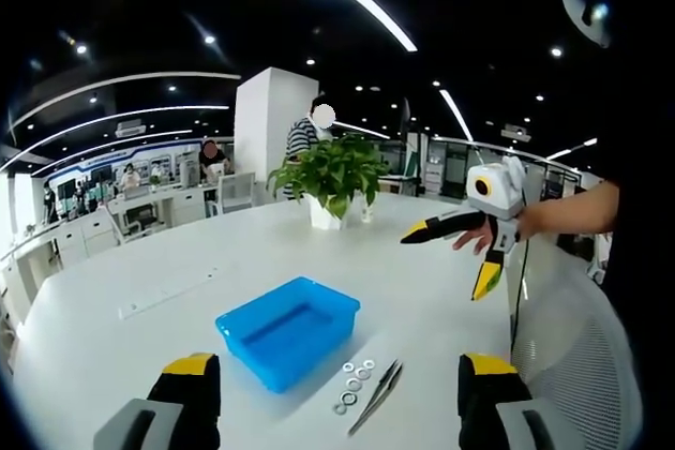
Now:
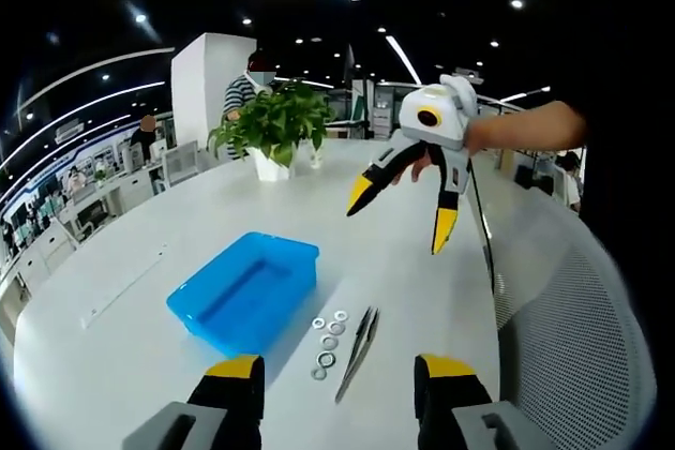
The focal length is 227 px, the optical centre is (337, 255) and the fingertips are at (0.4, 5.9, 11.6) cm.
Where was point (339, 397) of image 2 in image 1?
[353, 431]
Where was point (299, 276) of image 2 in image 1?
[338, 325]
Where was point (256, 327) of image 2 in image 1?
[292, 361]
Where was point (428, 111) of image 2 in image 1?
[481, 181]
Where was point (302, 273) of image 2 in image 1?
[341, 323]
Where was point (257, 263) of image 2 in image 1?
[302, 305]
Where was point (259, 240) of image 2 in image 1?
[307, 286]
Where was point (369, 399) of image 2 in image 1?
[379, 437]
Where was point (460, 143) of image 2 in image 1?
[508, 212]
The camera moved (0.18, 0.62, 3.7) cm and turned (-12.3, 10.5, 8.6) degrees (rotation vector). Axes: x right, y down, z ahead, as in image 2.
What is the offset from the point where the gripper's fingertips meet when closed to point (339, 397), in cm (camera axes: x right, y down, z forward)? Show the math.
In image 1: (353, 431)
Lens distortion: too large to triangulate
Estimated depth ~ 17.8 cm
Right of the camera ~ 0.2 cm
Down from the camera ~ 13.0 cm
From the fingertips = (right, down, depth) - fingertips = (0.2, 13.0, 17.8) - (0.4, 5.9, 11.6) = (-0.2, 7.1, 6.2) cm
Would the fingertips close on that exact spot? no
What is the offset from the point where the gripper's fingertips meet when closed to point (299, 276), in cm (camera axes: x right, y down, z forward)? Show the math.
In image 1: (338, 325)
Lens distortion: small
Corrected for the turn = (338, 325) rotated by (12.3, -10.5, -8.6) degrees = (303, 277)
Parallax in x = 303 - 299 = 4 px, too small to triangulate
Estimated depth ~ 25.3 cm
Right of the camera = (x - centre x) * depth / focal length = (299 - 337) * 25.3 / 227 = -4.2 cm
Down from the camera = (y - centre y) * depth / focal length = (276 - 255) * 25.3 / 227 = 2.3 cm
From the fingertips = (right, down, depth) - fingertips = (-4.2, 2.3, 25.3) - (0.4, 5.9, 11.6) = (-4.6, -3.6, 13.7) cm
Would the fingertips close on that exact spot? no
